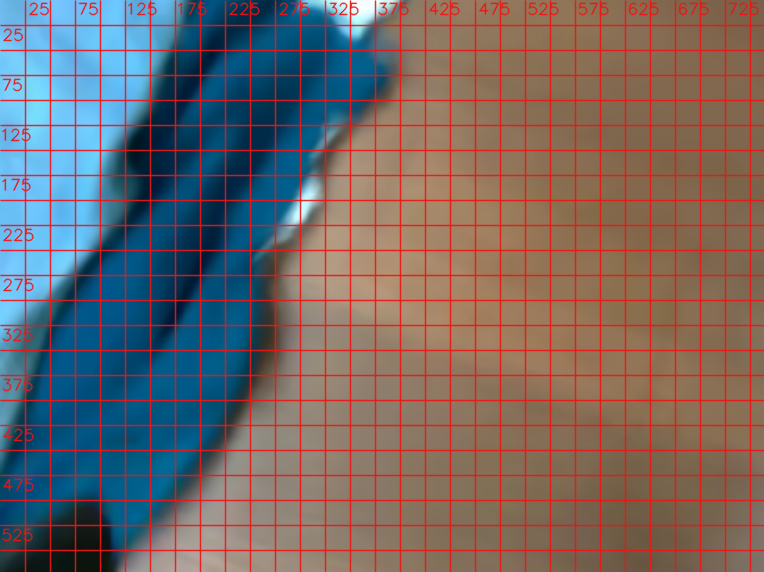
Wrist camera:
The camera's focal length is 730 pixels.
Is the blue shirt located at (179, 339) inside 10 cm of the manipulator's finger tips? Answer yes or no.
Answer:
no
